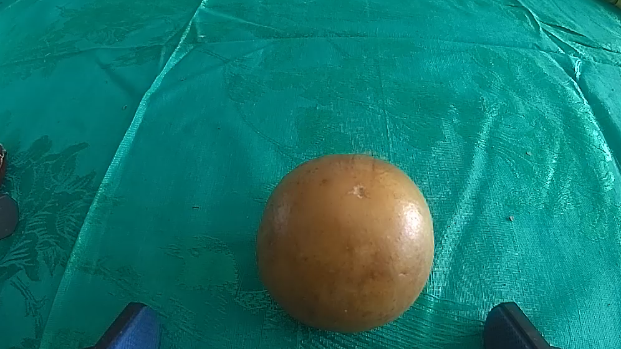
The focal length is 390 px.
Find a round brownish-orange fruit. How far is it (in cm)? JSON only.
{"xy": [343, 244], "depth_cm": 8.5}
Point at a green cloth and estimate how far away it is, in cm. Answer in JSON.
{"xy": [586, 171], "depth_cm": 14.6}
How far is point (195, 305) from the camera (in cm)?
11.4
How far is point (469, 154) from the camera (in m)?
0.151
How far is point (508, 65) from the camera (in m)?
0.191
